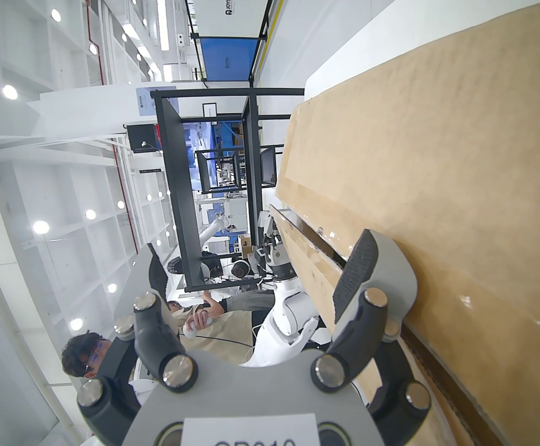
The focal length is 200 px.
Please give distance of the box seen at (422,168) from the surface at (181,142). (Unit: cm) ~102.5 centimeters
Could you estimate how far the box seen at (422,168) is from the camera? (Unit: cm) ~8.8 centimeters
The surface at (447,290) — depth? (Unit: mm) ~76 millimeters
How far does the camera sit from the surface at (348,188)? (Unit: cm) ~13.7 centimeters
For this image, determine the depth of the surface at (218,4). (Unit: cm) ~211.6 centimeters
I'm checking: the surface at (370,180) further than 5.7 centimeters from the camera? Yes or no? Yes
